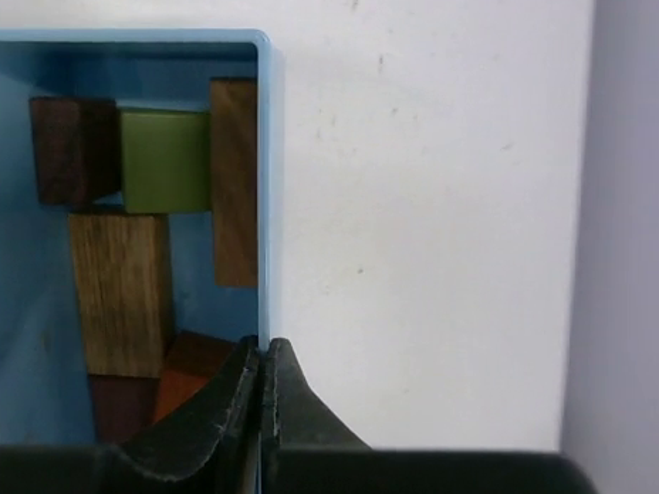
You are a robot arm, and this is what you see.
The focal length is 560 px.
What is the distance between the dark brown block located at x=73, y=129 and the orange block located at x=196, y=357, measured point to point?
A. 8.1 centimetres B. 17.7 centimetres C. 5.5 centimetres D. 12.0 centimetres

A

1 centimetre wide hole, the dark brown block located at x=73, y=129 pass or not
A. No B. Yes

A

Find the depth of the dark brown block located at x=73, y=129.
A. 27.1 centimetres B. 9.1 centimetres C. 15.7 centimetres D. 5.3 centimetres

C

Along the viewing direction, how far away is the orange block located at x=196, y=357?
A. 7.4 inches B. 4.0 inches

A

